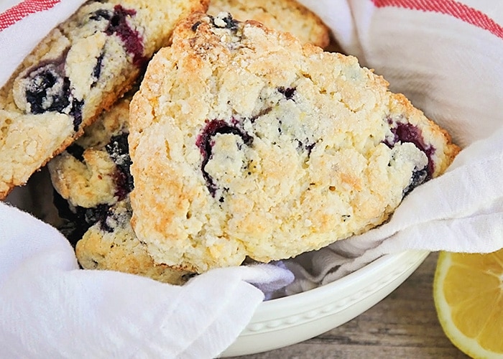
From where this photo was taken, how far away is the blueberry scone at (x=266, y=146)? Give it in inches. approx. 12.4 inches
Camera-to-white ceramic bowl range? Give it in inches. approx. 12.6 inches
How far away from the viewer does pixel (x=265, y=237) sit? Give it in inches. approx. 12.1 inches
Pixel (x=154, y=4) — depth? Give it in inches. approx. 13.6 inches
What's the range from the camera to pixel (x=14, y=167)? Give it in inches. approx. 12.9 inches
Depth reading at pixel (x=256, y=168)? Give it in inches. approx. 12.2 inches
